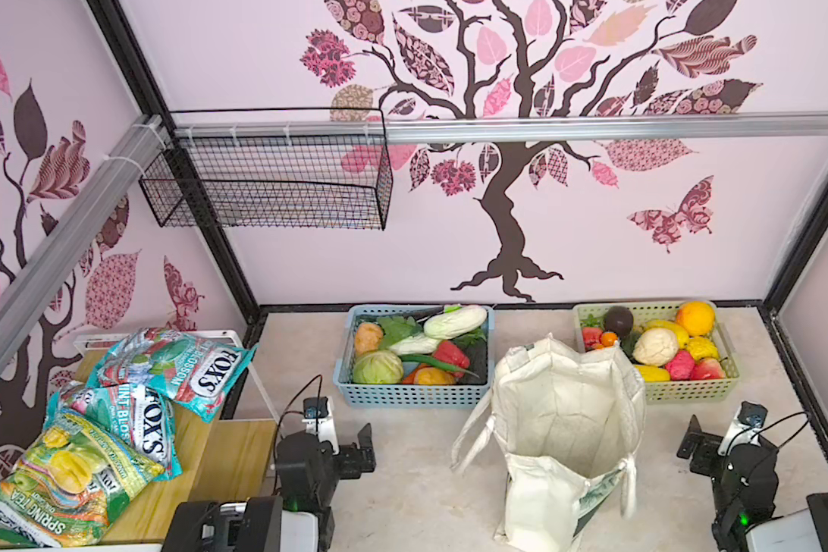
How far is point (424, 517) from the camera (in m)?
0.940
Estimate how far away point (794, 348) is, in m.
1.218
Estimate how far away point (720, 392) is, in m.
1.039
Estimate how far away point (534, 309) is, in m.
1.235
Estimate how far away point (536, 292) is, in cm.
124.3
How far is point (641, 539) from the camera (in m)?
0.903
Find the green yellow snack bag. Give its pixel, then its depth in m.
(78, 471), 0.550 m
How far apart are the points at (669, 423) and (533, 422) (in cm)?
26.6
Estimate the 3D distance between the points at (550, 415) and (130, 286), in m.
0.728
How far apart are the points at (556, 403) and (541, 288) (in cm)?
33.0
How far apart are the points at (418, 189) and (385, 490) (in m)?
0.562
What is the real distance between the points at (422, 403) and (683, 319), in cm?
54.5
